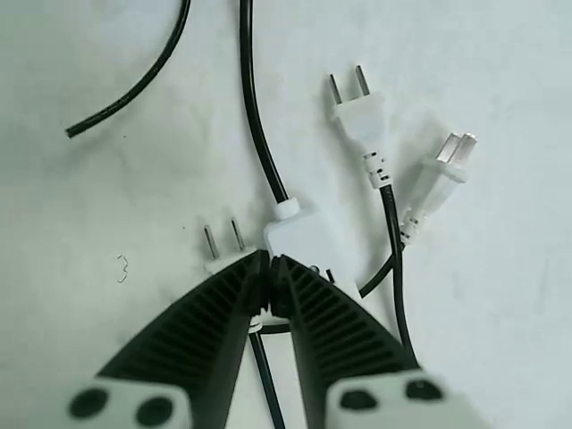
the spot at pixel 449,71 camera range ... 18.5 cm
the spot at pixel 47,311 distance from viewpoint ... 18.8 cm
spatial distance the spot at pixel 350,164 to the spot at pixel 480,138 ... 6.2 cm
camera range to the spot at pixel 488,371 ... 20.9 cm
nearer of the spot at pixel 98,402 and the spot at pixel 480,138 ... The spot at pixel 98,402
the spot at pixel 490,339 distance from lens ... 20.6 cm
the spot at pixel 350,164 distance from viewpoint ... 18.8 cm
